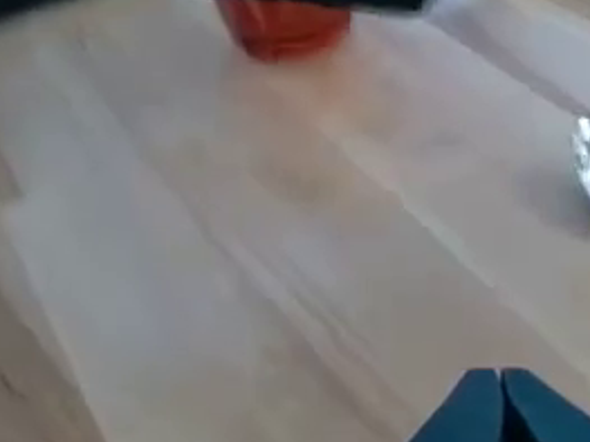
As far as I can tell, pixel column 297, row 335 is 25.6 cm from the camera.
The estimated depth of pixel column 34, row 299 from the camera is 30.1 cm.
The depth at pixel column 447, row 48 is 36.1 cm.
From the lens, pixel column 310, row 104 is about 35.3 cm away.
The distance between the lens and pixel column 189, row 5 is 44.6 cm.
The range from the camera to pixel column 295, row 176 is 31.8 cm.
In camera coordinates, pixel column 443, row 324 has a depth of 24.4 cm.
